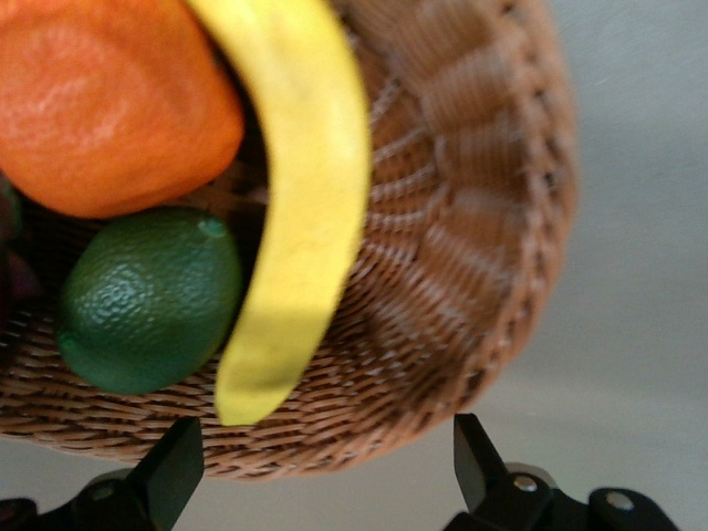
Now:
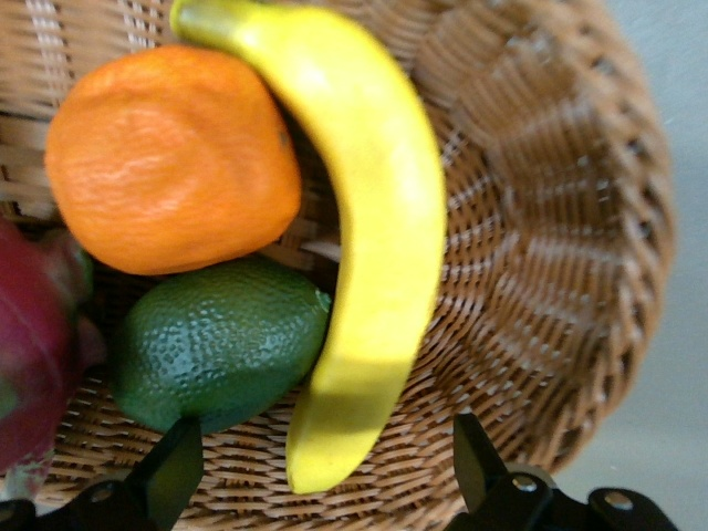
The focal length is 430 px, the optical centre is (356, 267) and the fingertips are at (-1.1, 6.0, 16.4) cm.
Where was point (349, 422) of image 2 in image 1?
[270, 359]
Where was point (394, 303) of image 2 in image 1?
[315, 244]
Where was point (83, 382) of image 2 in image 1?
[12, 314]
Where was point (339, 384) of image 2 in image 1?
[261, 323]
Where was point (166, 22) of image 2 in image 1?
out of view
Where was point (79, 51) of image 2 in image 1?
out of view
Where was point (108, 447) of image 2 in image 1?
[37, 378]
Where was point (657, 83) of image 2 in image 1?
[593, 40]
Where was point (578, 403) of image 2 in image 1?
[484, 347]
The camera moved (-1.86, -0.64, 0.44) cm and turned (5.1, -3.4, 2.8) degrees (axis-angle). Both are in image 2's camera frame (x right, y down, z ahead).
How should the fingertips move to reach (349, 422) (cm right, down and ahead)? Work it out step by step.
In image 1: (270, 359)
Lens distortion: small
Without the rotation = (270, 359) rotated by (-5.1, 3.4, -2.8) degrees = (300, 402)
Disparity in x = 300 - 349 = -49 px
Pixels from centre = 300 - 356 = -56 px
Depth = (focal length * move right - pixels from centre * move ahead) / disparity = (430 * (-1.86) - (-56) * 0.44) / (-49) = (-799.8 - (-24.64)) / (-49) = -775.16 / (-49) = 15.8 cm
Right of the camera = (x - centre x) * depth / focal length = (349 - 356) * 15.8 / 430 = -0.3 cm
Down from the camera = (y - centre y) * depth / focal length = (422 - 267) * 15.8 / 430 = 5.7 cm
From the fingertips = (right, down, depth) - fingertips = (-0.3, 5.7, 15.8) - (-1.1, 6.0, 16.4) = (0.8, -0.3, -0.6) cm
Between the fingers? yes
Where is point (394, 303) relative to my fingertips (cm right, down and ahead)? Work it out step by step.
In image 1: (315, 244)
Lens distortion: small
Without the rotation = (315, 244) rotated by (-5.1, 3.4, -2.8) degrees = (341, 284)
Disparity in x = 341 - 394 = -53 px
Pixels from centre = 341 - 356 = -15 px
Depth = (focal length * move right - pixels from centre * move ahead) / disparity = (430 * (-1.86) - (-15) * 0.44) / (-53) = (-799.8 - (-6.6)) / (-53) = -793.2 / (-53) = 15.0 cm
Right of the camera = (x - centre x) * depth / focal length = (394 - 356) * 15.0 / 430 = 1.3 cm
Down from the camera = (y - centre y) * depth / focal length = (303 - 267) * 15.0 / 430 = 1.3 cm
From the fingertips = (right, down, depth) - fingertips = (1.3, 1.3, 15.0) - (-1.1, 6.0, 16.4) = (2.4, -4.7, -1.4) cm
Between the fingers? no
